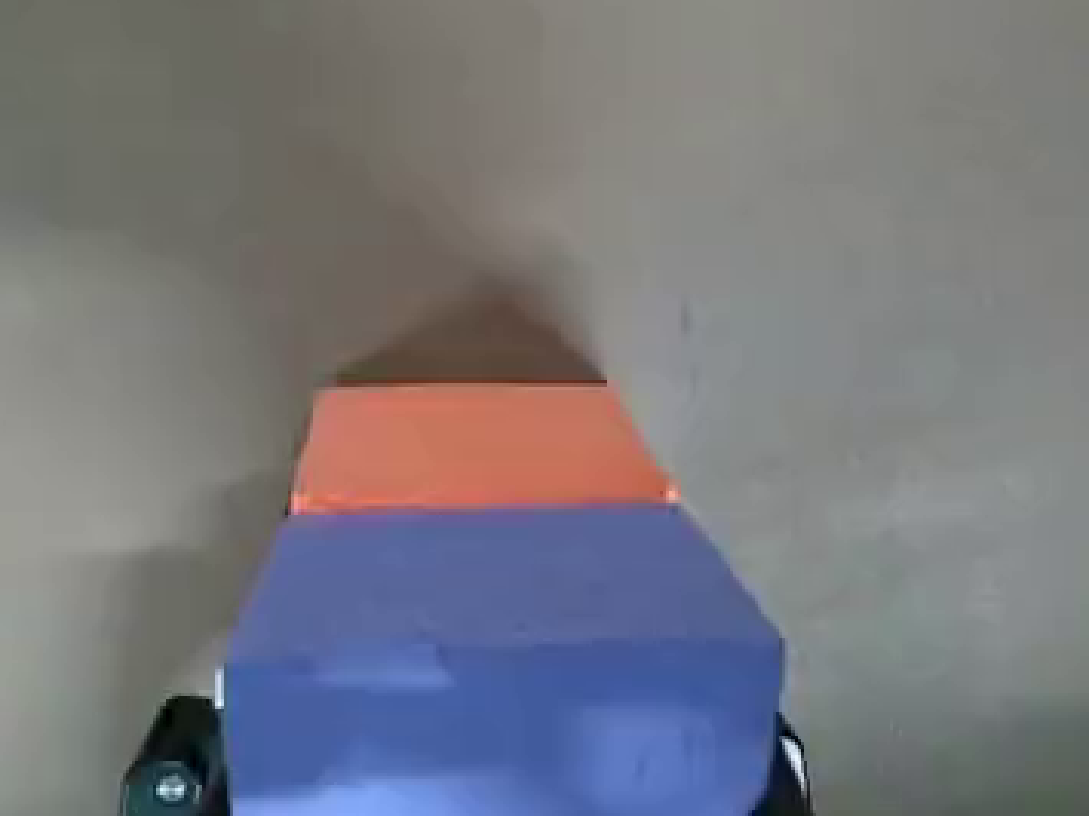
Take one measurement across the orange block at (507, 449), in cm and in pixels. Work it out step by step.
Real size ≈ 5.9 cm
Edge pixels: (302, 449), (645, 449)
Size in pixels = 645 - 302 = 343 px
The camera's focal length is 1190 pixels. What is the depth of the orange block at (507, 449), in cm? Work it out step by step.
Distance = focal length · real size / size in pixels = 1190 · 5.9 / 343 = 20.5 cm
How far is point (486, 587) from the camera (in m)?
0.14
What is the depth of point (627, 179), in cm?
23.7
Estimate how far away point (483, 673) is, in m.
0.12
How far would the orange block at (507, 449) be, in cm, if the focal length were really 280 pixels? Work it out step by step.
Distance = focal length · real size / size in pixels = 280 · 5.9 / 343 = 4.8 cm
